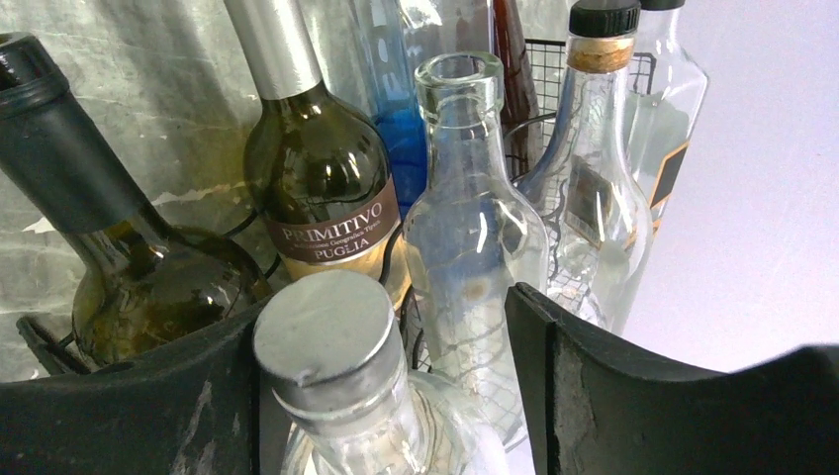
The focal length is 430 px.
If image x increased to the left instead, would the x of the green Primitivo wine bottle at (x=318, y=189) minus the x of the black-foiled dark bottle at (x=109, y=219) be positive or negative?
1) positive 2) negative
2) negative
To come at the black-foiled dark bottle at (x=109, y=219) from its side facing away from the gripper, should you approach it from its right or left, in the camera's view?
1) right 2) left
2) left
